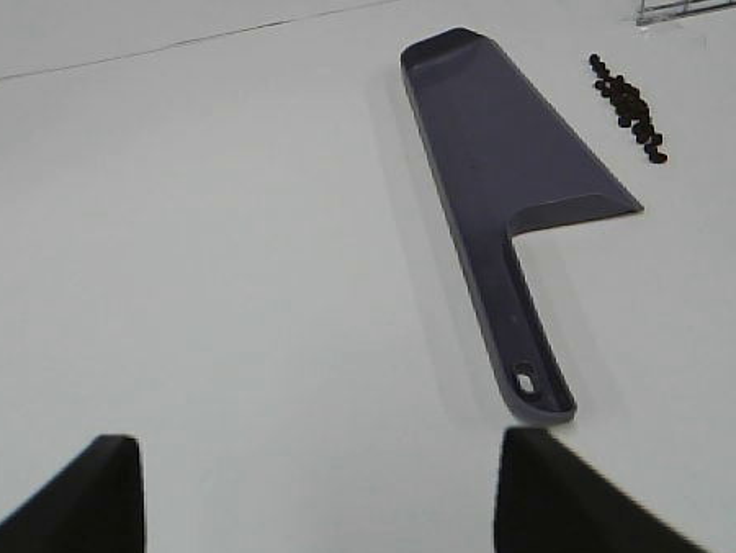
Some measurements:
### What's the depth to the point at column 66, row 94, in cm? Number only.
62.3

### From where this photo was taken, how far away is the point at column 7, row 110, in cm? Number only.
61.8

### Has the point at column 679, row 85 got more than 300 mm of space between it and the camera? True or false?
true

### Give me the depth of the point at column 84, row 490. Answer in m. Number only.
0.095

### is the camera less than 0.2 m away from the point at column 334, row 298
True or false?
false

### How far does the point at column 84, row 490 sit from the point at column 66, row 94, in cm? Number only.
59.1

